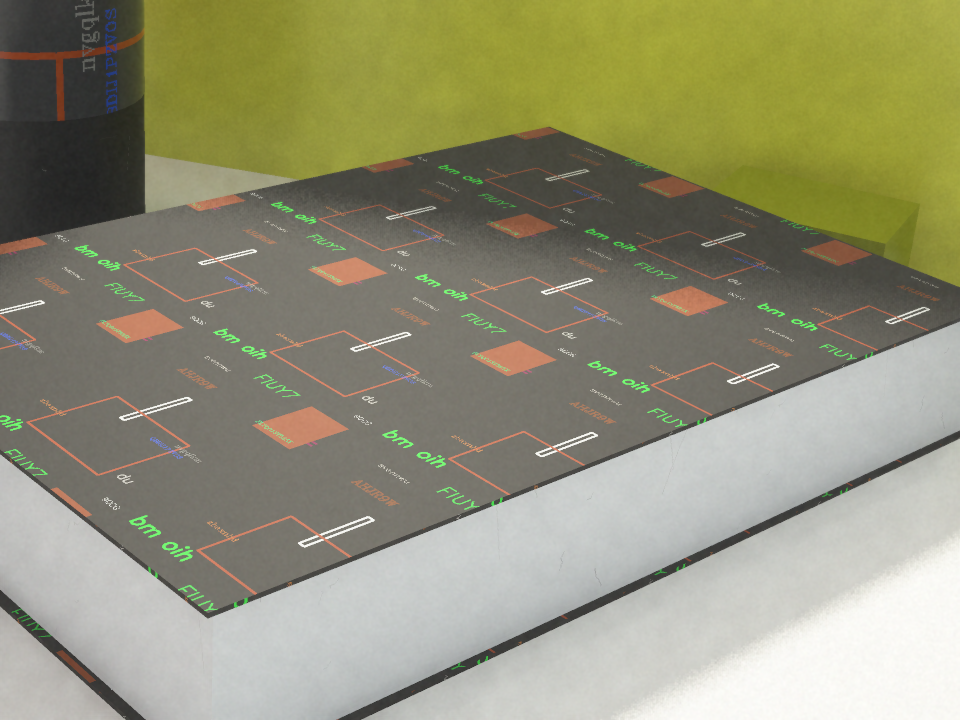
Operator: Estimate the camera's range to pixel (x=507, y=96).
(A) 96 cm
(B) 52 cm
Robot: B
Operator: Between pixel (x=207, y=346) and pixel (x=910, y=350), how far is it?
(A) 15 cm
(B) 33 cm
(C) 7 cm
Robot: A
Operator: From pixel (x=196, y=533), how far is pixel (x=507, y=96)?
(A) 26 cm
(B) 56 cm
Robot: A
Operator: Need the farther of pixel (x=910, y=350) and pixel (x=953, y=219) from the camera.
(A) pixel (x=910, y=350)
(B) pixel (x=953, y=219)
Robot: B
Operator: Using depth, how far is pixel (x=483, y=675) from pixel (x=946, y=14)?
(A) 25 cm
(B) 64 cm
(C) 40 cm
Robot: A
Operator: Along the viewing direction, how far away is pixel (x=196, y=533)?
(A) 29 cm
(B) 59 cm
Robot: A
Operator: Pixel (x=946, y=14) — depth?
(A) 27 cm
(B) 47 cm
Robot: B
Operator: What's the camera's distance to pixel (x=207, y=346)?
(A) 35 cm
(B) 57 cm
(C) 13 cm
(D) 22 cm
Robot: A
